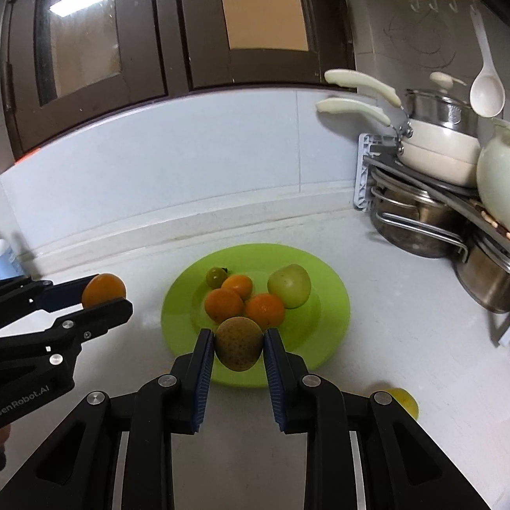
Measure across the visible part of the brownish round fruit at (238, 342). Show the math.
True size ~ 2.8 cm
Endpoints: (238, 316), (240, 372)
Size in pixels = sqrt((240 - 238)**2 + (372 - 316)**2) = 56 px
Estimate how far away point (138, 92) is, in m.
0.33
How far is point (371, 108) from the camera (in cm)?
28.2
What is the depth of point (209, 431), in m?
0.18
